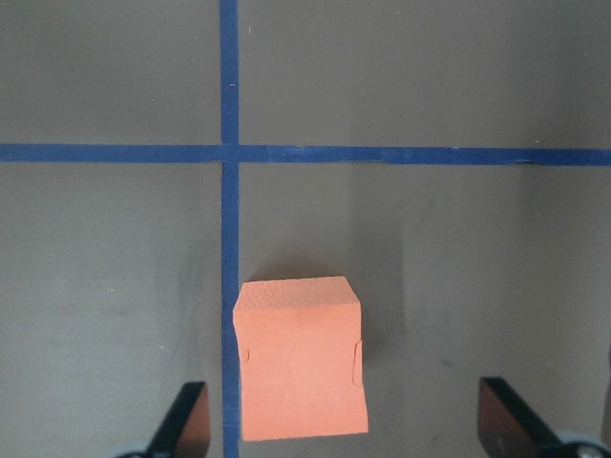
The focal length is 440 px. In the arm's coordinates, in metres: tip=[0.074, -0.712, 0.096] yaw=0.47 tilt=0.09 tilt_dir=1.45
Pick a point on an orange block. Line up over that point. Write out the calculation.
Orange block: at (298, 326)
Spot straight below the gripper: (330, 353)
Error right in the picture ~ -0.014 m
Error up in the picture ~ 0.013 m
Picture right, in the arm's axes = (cos(yaw), sin(yaw)) = (cos(0.47), sin(0.47)) = (0.892, 0.453)
Picture up, in the arm's axes = (-sin(yaw), cos(yaw)) = (-0.453, 0.892)
Move = error right * picture right + error up * picture up = -0.014 * (0.892, 0.453) + 0.013 * (-0.453, 0.892) = (-0.018, 0.005) m
Target = tip + move = (0.074, -0.712) + (-0.018, 0.005) = (0.056, -0.707) m
Distance to move = sqrt((-0.018)**2 + 0.005**2) = 0.019 m
Already lined up (within 0.02 m)? 0.019 < 0.02, so yes
